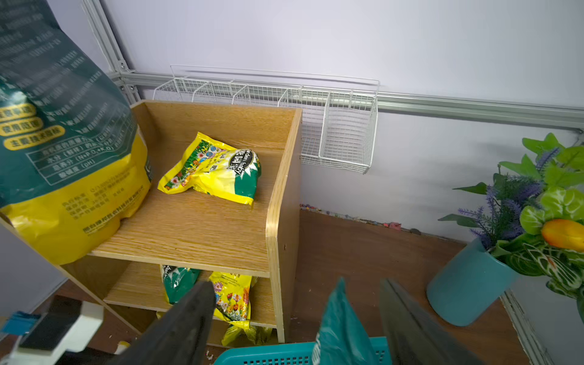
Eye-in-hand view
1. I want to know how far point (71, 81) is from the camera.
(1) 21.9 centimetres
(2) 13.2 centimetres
1
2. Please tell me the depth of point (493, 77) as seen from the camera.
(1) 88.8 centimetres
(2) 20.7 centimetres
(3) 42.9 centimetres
3
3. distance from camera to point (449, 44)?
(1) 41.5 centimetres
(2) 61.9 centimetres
1
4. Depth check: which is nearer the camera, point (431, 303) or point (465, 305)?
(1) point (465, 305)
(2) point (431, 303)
1
